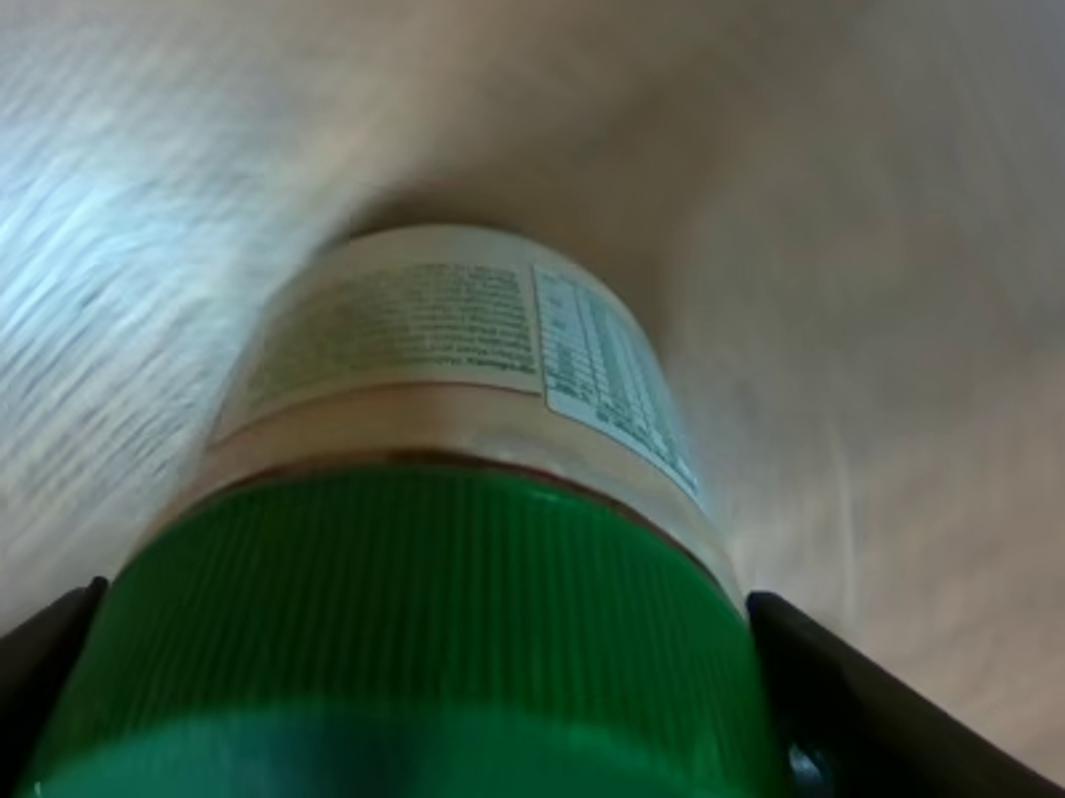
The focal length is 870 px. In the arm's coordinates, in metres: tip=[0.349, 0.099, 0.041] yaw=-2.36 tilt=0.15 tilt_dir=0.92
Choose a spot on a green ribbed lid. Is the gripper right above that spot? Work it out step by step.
Green ribbed lid: at (396, 628)
Where the gripper would land: (474, 391)
Offset right in the picture ≈ 0.003 m
Offset up in the picture ≈ 0.028 m (measured parallel to the ground, though from here the point appears below the landing spot)
Picture right, in the arm's axes = (cos(yaw), sin(yaw)) = (cos(-2.36), sin(-2.36)) = (-0.710, -0.704)
Picture up, in the arm's axes = (-sin(yaw), cos(yaw)) = (0.704, -0.710)
Move = offset right · picture right + offset up · picture up = 0.003 · (-0.710, -0.704) + 0.028 · (0.704, -0.710) = (0.018, -0.022) m
New position = tip + move = (0.349, 0.099) + (0.018, -0.022) = (0.367, 0.077) m
Length of the move = √(0.018² + (-0.022)²) = 0.028 m
Lined up (within 0.02 m)? 0.028 ≥ 0.02, so no
